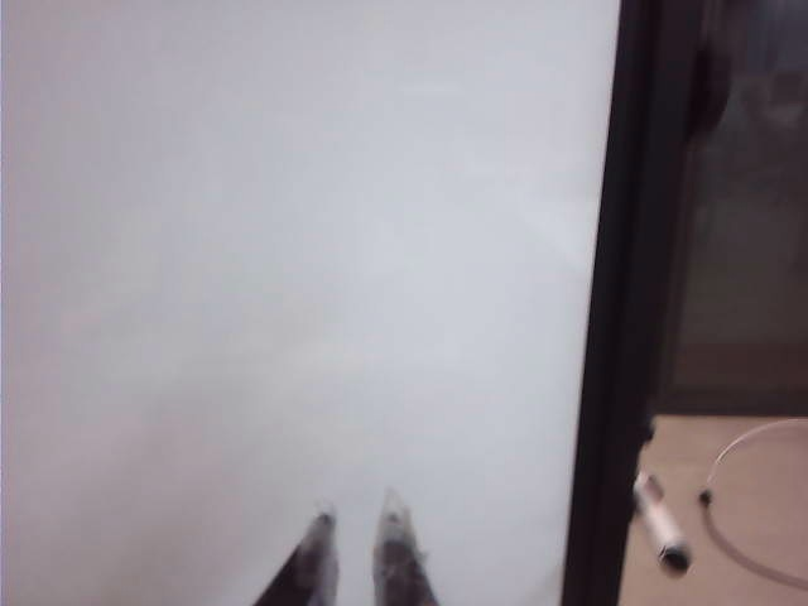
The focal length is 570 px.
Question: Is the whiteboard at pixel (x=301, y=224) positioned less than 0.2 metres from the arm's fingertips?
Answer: Nope.

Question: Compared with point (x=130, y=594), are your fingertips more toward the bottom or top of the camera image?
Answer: Top.

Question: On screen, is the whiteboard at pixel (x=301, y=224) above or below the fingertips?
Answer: Above.

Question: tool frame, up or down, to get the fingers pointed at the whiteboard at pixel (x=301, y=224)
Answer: Down.

